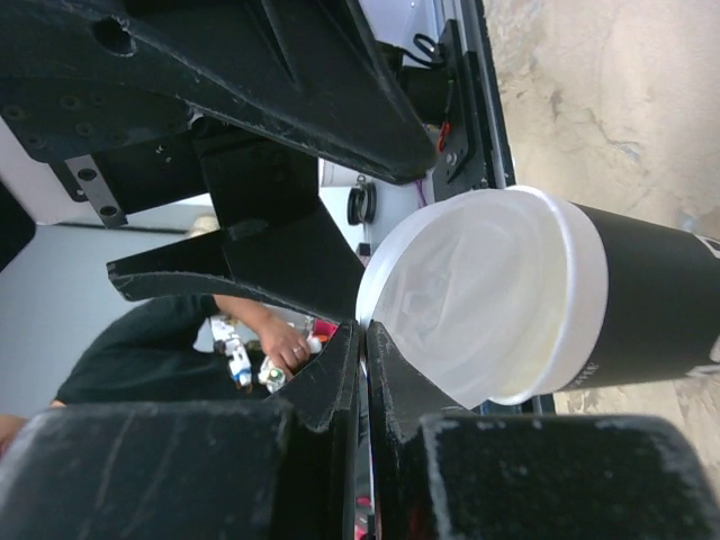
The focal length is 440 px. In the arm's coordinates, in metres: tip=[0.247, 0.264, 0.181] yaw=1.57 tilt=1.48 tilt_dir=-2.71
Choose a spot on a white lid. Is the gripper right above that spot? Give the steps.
White lid: at (474, 284)
Going straight down, the gripper lands at: (542, 335)
Error right in the picture ~ -0.003 m
Error up in the picture ~ 0.019 m
Picture right, in the arm's axes = (cos(yaw), sin(yaw)) = (cos(1.57), sin(1.57)) = (0.001, 1.000)
Picture up, in the arm's axes = (-sin(yaw), cos(yaw)) = (-1.000, 0.001)
Move = error right * picture right + error up * picture up = -0.003 * (0.001, 1.000) + 0.019 * (-1.000, 0.001) = (-0.019, -0.003) m
New position = tip + move = (0.247, 0.264) + (-0.019, -0.003) = (0.228, 0.261) m
Distance to move = sqrt((-0.019)**2 + (-0.003)**2) = 0.019 m
Lined up (within 0.02 m)? 0.019 < 0.02, so yes
